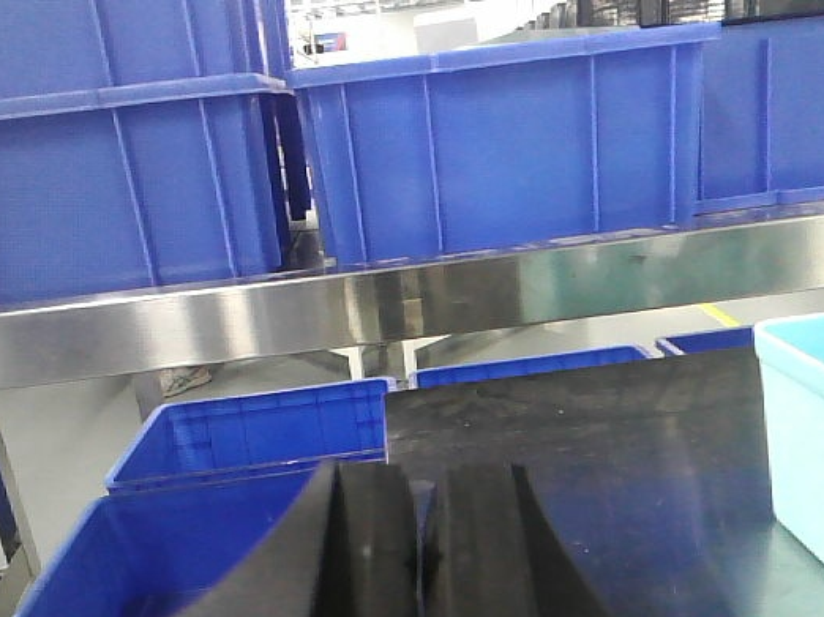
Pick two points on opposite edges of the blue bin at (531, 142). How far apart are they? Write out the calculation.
Real size ≈ 32.3 cm
Edges: (313, 171), (697, 121)
Apparent size = √((697 - 313)² + (171 - 121)²) = 387 px
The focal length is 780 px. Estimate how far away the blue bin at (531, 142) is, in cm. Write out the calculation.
Depth = focal length · real size / apparent size = 780 · 32.3 / 387 = 65.1 cm
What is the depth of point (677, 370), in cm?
63.4
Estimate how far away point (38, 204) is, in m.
0.620
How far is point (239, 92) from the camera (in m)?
0.608
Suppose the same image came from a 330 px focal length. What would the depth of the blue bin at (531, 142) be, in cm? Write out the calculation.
Depth = focal length · real size / apparent size = 330 · 32.3 / 387 = 27.5 cm
